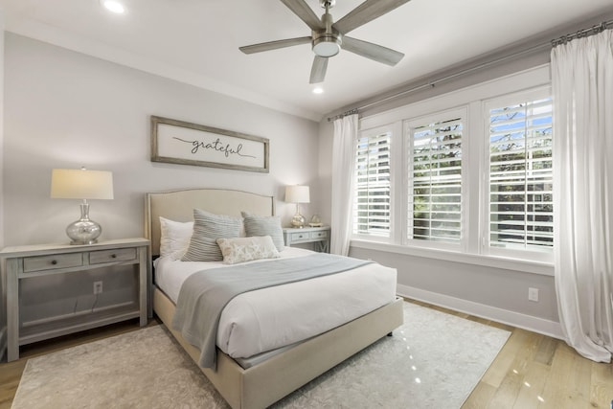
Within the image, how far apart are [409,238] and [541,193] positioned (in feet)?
4.77

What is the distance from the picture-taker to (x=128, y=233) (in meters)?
3.00

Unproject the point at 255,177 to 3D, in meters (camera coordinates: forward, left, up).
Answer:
(4.09, 0.76, 0.40)

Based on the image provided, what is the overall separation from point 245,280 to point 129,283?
183 cm

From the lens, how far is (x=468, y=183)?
305 centimetres

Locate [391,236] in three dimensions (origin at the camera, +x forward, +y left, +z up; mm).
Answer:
(3820, -1168, -436)

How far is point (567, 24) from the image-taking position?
2426 millimetres

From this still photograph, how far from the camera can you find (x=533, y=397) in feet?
5.72

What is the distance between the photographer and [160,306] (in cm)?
264

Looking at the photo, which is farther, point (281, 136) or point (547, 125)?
point (281, 136)

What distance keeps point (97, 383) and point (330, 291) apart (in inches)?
66.1

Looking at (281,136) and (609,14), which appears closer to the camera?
(609,14)

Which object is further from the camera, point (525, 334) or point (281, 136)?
point (281, 136)

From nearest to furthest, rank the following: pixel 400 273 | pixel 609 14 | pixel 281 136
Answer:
pixel 609 14 → pixel 400 273 → pixel 281 136

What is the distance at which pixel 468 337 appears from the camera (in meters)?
2.51

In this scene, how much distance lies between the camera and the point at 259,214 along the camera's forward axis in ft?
13.1

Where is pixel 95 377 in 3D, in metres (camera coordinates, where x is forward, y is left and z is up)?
(1.91, 1.46, -1.20)

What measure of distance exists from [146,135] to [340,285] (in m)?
2.71

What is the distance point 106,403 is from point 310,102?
402cm

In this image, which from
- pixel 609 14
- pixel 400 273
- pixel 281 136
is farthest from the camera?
pixel 281 136

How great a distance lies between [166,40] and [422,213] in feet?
11.2

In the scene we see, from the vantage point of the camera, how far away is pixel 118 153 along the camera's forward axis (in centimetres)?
295

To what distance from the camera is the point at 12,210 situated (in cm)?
245
